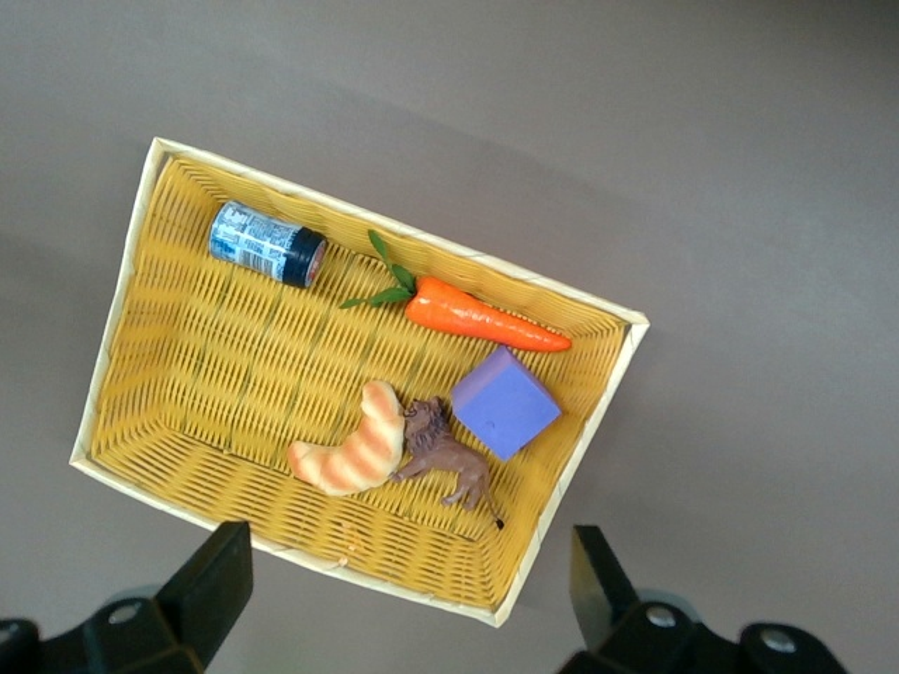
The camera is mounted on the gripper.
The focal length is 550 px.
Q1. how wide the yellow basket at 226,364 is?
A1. Around 38.5 cm across.

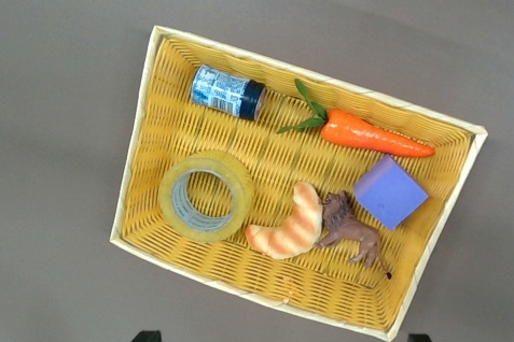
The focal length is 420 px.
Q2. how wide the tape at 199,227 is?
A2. Around 11.9 cm across.

